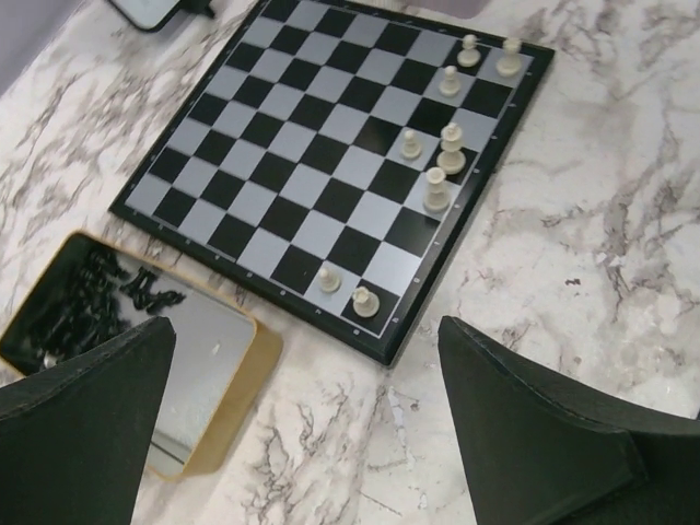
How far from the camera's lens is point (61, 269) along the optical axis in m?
0.376

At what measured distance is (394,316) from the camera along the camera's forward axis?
0.328 meters

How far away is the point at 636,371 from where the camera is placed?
30.4 centimetres

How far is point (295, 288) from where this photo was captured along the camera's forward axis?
34.9 cm

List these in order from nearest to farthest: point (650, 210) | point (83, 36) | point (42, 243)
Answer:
point (650, 210) → point (42, 243) → point (83, 36)

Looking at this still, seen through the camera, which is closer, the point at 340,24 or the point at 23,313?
the point at 23,313

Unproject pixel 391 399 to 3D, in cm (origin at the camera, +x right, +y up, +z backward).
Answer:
(2.8, -9.4, -32.5)

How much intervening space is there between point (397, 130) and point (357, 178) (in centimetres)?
5.2

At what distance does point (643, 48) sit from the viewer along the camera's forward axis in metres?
0.385

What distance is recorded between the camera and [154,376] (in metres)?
0.128

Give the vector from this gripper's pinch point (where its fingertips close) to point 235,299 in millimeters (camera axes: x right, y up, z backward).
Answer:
(-77, -9, -224)

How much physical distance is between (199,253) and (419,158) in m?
0.189

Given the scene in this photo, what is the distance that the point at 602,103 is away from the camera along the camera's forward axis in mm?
375

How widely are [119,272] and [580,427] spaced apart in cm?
40.1

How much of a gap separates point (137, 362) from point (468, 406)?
84mm

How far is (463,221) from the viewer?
0.345 meters

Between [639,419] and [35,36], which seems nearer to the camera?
[639,419]

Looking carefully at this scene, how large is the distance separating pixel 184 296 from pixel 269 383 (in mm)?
104

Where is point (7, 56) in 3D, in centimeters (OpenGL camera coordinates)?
(-39.5, 23.7, -52.3)

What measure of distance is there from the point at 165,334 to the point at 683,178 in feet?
1.191

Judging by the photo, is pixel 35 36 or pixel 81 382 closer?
pixel 81 382

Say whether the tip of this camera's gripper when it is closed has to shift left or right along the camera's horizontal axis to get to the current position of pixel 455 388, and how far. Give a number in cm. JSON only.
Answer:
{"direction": "right", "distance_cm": 4.3}

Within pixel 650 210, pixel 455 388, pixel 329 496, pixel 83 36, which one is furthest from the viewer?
pixel 83 36

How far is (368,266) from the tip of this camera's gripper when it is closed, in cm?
19.9

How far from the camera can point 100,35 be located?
0.522 m

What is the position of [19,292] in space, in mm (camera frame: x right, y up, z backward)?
(-304, -28, -416)

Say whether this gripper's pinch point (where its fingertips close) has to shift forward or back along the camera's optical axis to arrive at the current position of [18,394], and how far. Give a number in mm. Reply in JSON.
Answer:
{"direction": "back", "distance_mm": 66}
